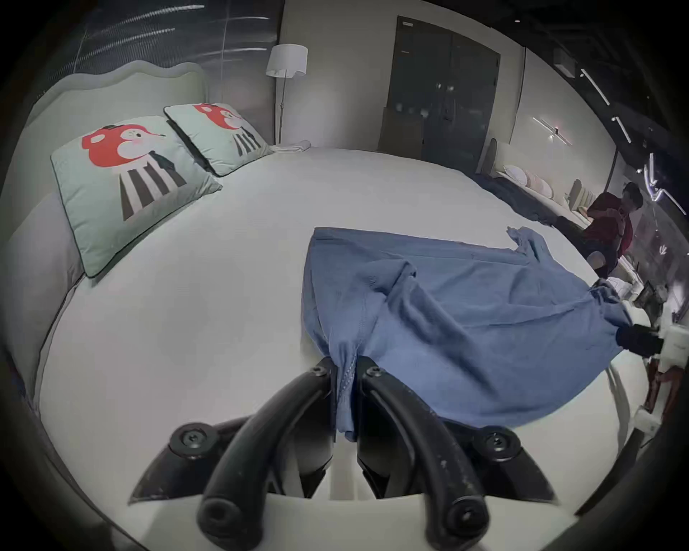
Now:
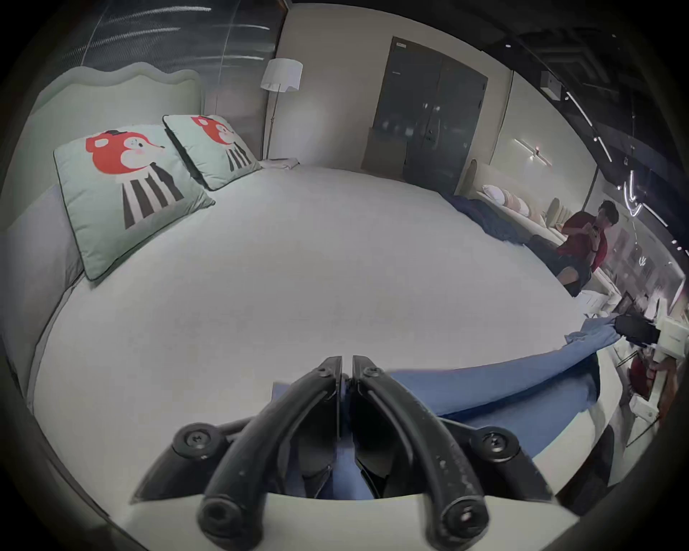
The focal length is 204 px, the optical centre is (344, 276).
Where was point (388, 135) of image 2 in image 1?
[403, 116]
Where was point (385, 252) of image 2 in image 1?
[411, 230]
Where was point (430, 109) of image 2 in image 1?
[443, 90]
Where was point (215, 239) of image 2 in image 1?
[219, 224]
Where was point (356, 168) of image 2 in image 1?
[373, 149]
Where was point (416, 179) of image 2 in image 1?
[435, 160]
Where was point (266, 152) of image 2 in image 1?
[278, 138]
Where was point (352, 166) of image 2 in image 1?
[368, 147]
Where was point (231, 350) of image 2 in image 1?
[229, 350]
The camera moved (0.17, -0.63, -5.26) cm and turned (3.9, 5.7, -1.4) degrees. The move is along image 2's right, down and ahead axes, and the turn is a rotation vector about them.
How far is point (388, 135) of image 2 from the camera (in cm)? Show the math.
In image 1: (403, 116)
Lens distortion: too large to triangulate
Depth by eye ≈ 151.9 cm
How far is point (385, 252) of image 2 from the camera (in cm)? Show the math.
In image 1: (411, 230)
Lens distortion: small
Without the rotation = (411, 230) rotated by (-3.9, -5.7, 1.4) degrees = (389, 247)
Parallax in y = 247 - 252 = -5 px, too small to triangulate
Depth by eye ≈ 43.0 cm
